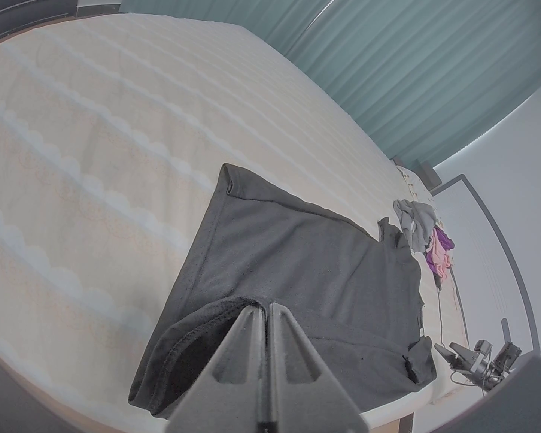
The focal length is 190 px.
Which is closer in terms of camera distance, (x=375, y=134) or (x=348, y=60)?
(x=348, y=60)

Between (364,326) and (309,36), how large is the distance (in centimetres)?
172.5

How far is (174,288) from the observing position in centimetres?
14.3

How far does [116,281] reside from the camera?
0.118 meters

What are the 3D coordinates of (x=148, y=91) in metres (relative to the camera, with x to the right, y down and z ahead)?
(-0.171, -0.175, 0.213)

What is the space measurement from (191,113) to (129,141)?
0.361 ft

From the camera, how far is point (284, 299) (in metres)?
0.197

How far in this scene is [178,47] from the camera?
1.037 feet

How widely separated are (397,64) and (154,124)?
177.4 centimetres

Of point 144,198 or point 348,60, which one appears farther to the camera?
point 348,60

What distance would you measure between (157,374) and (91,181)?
0.164 m

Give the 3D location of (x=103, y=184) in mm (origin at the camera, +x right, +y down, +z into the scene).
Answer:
(-148, -28, 137)

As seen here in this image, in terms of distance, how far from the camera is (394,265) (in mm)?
407

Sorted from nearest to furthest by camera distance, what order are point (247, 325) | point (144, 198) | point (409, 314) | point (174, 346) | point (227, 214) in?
point (247, 325) < point (174, 346) < point (144, 198) < point (227, 214) < point (409, 314)

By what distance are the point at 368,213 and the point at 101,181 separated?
521 millimetres

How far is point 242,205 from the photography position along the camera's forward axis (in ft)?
0.730

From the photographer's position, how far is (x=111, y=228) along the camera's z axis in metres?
0.130

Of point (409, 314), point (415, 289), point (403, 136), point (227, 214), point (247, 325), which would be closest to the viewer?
point (247, 325)

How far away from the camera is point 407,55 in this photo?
99.5 cm

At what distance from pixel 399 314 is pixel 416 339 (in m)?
0.110

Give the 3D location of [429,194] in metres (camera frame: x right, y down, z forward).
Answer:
(1.303, -0.168, 1.307)

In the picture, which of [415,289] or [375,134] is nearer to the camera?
[415,289]

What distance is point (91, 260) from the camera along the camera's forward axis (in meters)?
0.111
